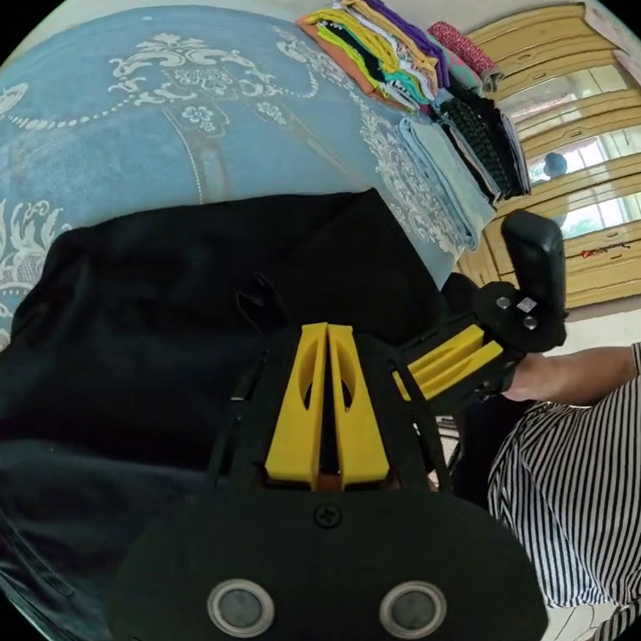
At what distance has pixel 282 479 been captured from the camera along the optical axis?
0.192 feet

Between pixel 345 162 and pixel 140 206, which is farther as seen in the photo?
pixel 345 162

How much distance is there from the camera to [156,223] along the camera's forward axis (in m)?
0.168

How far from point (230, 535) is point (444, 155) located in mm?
909

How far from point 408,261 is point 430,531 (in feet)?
1.162

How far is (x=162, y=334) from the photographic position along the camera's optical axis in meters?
0.160

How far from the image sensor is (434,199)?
0.544m

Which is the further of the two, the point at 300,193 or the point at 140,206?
the point at 300,193

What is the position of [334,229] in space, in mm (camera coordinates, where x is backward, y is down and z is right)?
(-275, -109, 17)

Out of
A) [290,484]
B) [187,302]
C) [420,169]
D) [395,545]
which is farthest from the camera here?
[420,169]

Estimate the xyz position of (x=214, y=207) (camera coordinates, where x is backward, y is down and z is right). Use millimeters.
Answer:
(-203, -109, -100)

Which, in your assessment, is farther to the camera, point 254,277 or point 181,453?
point 254,277

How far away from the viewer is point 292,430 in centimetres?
7.0

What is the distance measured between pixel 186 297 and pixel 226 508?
171 mm

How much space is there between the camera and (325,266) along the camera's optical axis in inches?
10.14

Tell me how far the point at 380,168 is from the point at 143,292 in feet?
1.535

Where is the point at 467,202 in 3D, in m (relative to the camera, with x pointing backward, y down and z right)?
(-0.643, -0.394, 0.474)

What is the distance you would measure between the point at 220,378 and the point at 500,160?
1.108 m

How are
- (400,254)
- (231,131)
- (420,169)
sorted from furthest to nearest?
(420,169)
(400,254)
(231,131)

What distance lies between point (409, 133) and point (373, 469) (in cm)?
71.1

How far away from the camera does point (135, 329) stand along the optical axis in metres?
0.148

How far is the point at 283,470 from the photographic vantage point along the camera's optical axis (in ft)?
0.194

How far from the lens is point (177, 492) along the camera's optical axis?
0.132m
